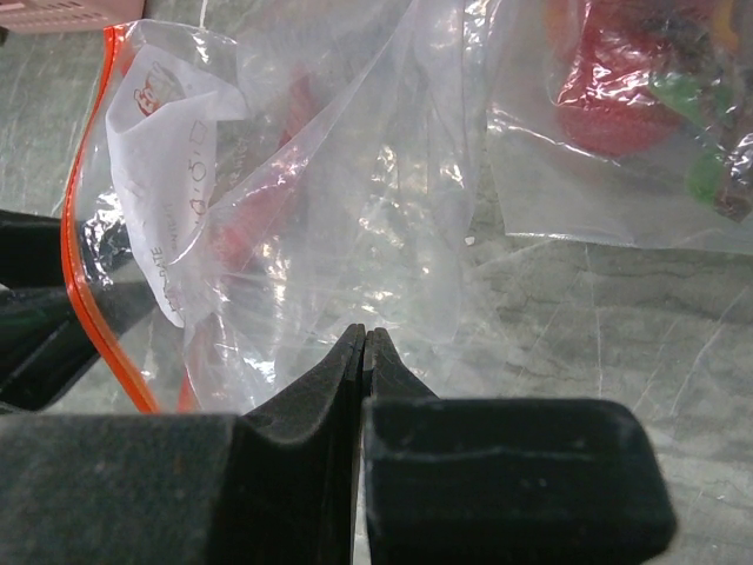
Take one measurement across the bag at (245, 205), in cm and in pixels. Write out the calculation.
Physical size ≈ 18.2 cm
Endpoints: (66, 205), (472, 205)
Apparent size = 472 − 66 = 406 px
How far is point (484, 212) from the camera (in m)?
0.198
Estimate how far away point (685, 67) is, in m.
0.103
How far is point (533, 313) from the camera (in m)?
0.185
